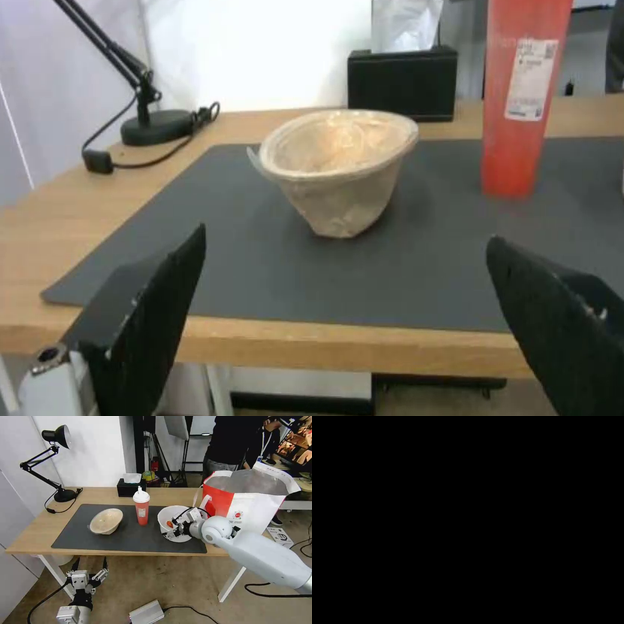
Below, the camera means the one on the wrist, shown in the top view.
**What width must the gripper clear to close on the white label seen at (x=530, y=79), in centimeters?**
3.8 cm

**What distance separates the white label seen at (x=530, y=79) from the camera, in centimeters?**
35.5 cm

